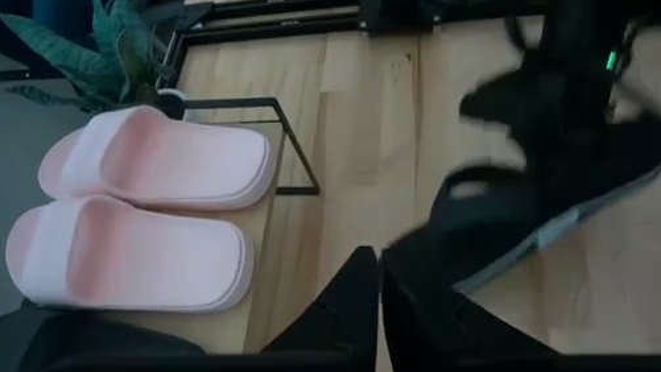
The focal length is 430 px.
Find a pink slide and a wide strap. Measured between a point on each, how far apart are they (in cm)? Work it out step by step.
Pink slide: at (100, 253), depth ≈ 37.3 cm
Wide strap: at (44, 286), depth ≈ 34.8 cm
Difference in the image plane ≈ 4.1 cm
Depth difference = 37.3 − 34.8 = 2.5 cm
Total distance = √(difference in the image plane² + depth difference²) = √(4.1² + 2.5²) = 4.8 cm
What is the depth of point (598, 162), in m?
0.31
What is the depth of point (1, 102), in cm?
203.6
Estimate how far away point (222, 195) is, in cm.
37.2
